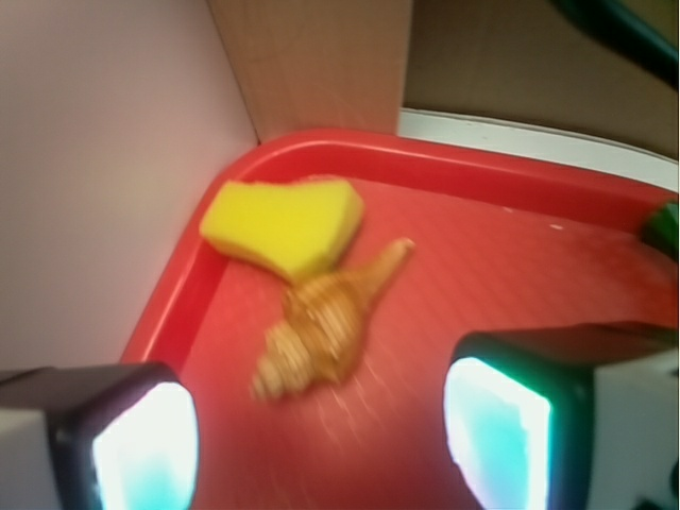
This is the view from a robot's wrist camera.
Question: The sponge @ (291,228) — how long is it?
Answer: 6.4 cm

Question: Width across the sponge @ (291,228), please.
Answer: 3.7 cm

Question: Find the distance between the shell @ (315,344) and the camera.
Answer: 11.7 cm

